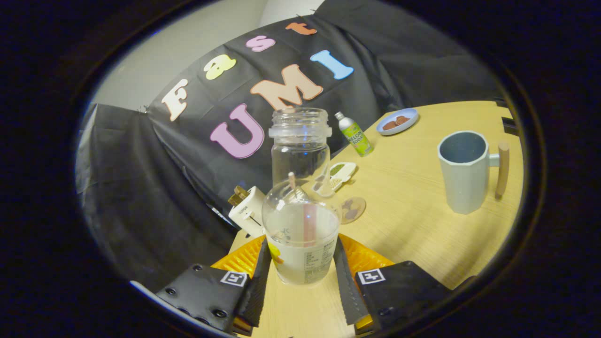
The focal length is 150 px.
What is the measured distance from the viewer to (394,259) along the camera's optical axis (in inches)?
7.35

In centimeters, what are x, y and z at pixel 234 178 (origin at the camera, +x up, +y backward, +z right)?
(-2.3, -83.8, -41.4)

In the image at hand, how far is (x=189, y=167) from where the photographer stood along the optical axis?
0.745 m

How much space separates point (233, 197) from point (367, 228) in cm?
43.2

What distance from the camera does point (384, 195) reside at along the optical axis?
0.337 meters

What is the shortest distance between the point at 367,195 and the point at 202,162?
35.42 inches

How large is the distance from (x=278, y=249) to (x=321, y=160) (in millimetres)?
81

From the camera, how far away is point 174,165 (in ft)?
2.232

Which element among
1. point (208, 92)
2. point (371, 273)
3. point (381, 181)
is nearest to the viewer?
point (371, 273)

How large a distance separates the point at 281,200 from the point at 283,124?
0.055m

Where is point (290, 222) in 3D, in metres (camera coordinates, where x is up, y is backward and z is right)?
(-0.035, -0.095, -0.009)

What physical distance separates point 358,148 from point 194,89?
1.122 metres

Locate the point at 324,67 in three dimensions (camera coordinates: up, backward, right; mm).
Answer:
(787, -748, 125)

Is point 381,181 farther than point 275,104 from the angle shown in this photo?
No

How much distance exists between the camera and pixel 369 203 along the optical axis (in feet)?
1.141

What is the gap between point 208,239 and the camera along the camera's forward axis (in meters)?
0.556

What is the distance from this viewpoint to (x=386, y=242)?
22.9 cm

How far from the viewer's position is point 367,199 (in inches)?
14.40

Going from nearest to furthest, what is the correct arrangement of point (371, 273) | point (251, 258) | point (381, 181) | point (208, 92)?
point (371, 273) → point (251, 258) → point (381, 181) → point (208, 92)

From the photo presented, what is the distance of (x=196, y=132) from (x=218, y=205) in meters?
0.543

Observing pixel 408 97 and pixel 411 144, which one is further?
pixel 408 97

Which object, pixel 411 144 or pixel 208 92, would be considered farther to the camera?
pixel 208 92

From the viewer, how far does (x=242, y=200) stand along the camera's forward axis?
19.33 inches
